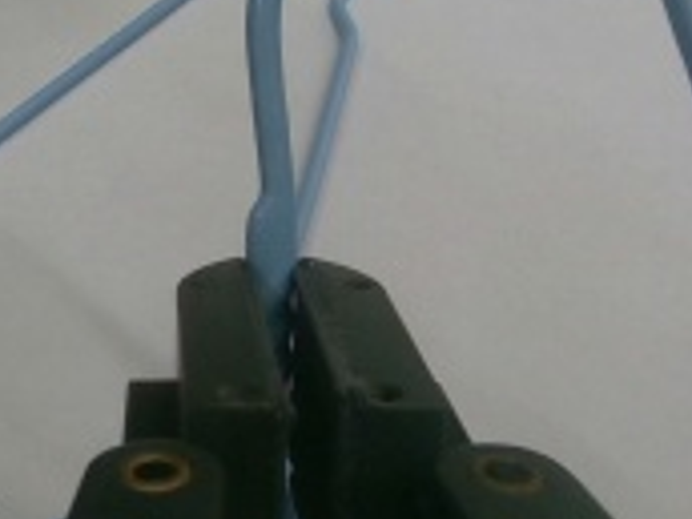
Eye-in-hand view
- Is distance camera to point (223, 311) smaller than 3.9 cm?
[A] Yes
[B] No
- B
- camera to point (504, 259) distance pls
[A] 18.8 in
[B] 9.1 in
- B
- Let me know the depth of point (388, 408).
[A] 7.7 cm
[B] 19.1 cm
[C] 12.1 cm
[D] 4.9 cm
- A
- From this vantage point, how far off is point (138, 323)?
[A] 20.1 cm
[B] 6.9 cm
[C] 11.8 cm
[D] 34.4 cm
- A
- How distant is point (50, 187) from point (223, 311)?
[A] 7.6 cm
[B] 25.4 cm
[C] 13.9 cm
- C
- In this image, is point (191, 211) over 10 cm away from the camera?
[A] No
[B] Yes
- B
